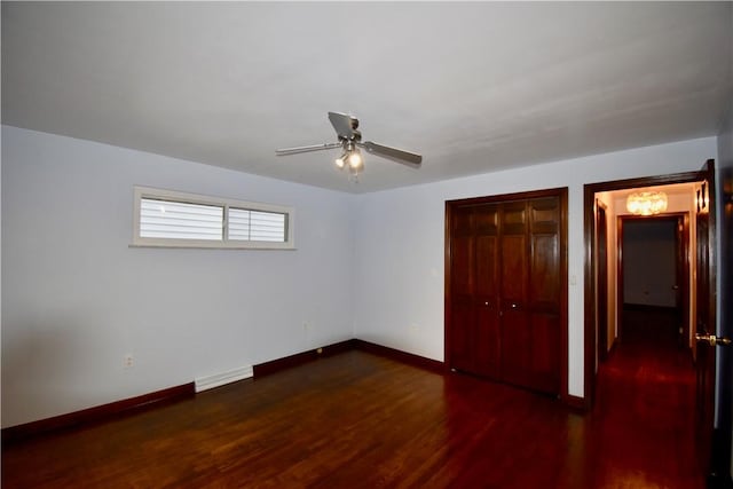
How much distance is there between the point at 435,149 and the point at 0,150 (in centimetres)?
330

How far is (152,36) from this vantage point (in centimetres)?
138

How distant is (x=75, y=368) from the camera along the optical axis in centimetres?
267

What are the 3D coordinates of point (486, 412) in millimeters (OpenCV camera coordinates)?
(1081, 1520, 2943)

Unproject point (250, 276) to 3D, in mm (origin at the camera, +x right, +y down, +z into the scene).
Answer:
(-1360, 375, 3812)

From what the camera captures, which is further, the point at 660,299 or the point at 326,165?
the point at 660,299

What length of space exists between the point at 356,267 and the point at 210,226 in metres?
2.23

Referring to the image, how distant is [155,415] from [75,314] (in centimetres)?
109

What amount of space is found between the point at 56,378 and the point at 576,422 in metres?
4.30

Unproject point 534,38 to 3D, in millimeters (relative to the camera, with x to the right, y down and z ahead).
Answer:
(706, -868, 1372)

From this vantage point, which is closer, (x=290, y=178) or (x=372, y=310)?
(x=290, y=178)

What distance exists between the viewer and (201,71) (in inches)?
64.7

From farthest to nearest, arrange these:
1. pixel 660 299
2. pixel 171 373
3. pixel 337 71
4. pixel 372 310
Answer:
pixel 660 299 → pixel 372 310 → pixel 171 373 → pixel 337 71

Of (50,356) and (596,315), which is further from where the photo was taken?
(596,315)

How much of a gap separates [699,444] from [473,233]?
8.09 ft

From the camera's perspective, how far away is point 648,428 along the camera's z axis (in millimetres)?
2684

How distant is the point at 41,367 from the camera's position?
8.31 feet

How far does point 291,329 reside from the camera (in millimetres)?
4211

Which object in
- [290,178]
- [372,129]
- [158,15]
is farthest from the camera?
[290,178]

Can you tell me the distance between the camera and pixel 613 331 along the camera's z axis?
505 centimetres

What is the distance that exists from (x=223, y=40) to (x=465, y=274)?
3306 millimetres

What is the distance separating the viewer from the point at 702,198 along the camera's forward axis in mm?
2314

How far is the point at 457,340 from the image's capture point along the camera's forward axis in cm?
394
